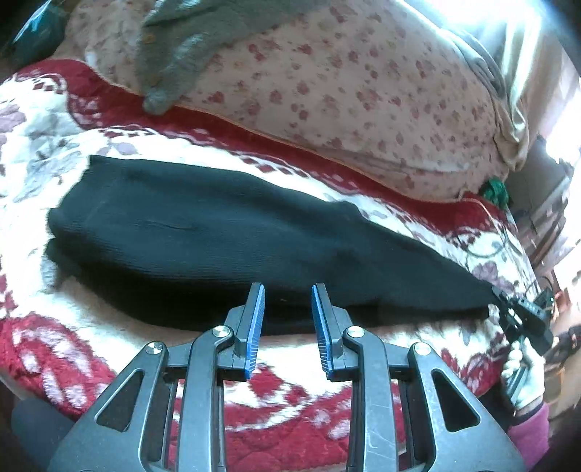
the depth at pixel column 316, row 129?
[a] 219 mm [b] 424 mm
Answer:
b
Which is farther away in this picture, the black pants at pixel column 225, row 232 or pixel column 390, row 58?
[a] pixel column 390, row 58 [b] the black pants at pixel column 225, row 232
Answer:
a
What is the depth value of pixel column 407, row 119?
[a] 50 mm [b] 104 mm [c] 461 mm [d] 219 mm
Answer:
c
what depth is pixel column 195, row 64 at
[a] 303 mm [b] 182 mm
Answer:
a
